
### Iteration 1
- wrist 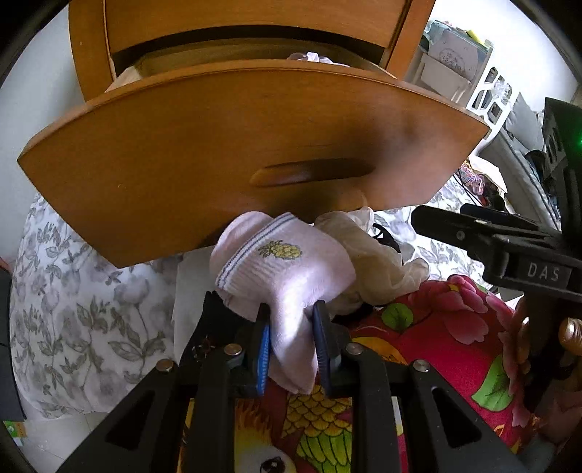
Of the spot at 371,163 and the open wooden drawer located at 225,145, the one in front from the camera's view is the open wooden drawer located at 225,145.
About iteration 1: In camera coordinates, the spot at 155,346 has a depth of 24.4 cm.

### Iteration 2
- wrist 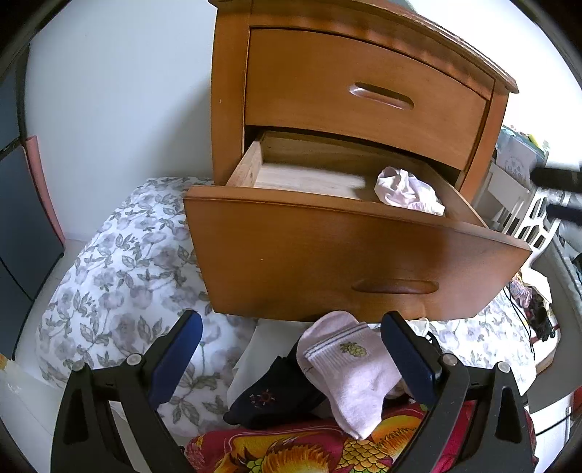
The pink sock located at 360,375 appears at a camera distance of 14.8 cm.
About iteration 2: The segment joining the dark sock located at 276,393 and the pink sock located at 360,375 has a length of 10.4 cm.
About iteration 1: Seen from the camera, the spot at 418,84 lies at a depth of 57.1 cm.
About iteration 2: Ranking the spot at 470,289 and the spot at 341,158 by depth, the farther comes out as the spot at 341,158.
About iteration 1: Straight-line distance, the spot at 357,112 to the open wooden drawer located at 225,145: 7.9 cm.
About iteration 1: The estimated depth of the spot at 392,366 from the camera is 7.0 cm.
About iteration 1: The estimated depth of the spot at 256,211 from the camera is 16.8 cm.
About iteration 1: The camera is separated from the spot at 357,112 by 11.0 cm.
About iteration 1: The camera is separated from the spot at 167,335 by 25.4 cm.
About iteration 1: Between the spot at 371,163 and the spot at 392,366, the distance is 14.5 cm.
